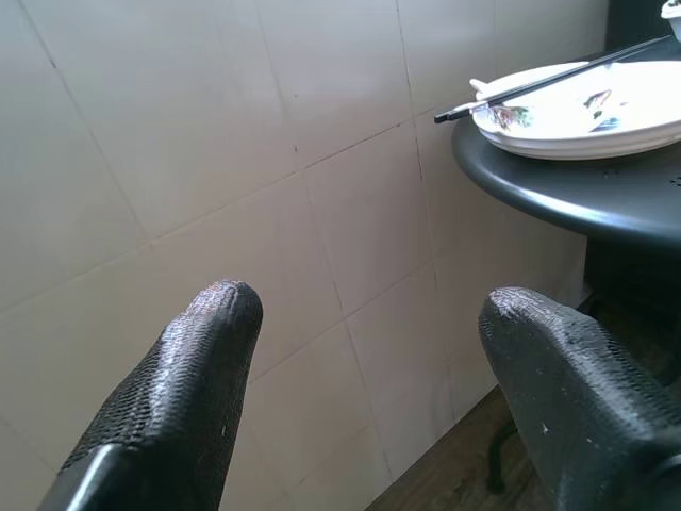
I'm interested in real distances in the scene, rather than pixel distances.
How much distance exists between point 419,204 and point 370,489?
0.58 m

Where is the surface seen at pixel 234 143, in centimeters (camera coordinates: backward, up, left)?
(-46.4, 12.3, 11.7)

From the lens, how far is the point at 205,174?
0.46 meters

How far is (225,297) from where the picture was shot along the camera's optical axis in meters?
0.09

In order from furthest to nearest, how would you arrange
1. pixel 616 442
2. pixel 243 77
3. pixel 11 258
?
pixel 243 77 → pixel 11 258 → pixel 616 442

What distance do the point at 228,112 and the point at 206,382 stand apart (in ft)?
1.41

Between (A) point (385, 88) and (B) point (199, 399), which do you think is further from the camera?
(A) point (385, 88)

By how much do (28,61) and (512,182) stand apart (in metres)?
0.42

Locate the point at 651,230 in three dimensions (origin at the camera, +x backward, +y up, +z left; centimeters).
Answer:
(-28.3, 1.8, -20.4)

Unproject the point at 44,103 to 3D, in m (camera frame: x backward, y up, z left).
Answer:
(-0.359, 0.129, 0.251)

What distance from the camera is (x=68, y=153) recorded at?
0.38m

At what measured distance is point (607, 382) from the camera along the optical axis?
62mm

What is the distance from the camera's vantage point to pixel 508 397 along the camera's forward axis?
92mm

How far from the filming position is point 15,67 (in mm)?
342

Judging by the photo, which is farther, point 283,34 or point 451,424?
point 451,424

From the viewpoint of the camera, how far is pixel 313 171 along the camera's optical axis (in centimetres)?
53.5

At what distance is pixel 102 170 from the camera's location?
39.8cm

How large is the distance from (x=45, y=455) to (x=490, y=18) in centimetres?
79.4

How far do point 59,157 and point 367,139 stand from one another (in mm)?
348

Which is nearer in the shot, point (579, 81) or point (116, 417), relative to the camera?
point (116, 417)

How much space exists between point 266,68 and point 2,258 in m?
0.31

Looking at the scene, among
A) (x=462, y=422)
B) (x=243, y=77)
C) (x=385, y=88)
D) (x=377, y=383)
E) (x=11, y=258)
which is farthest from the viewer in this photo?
(x=462, y=422)

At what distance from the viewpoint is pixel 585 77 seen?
410 millimetres
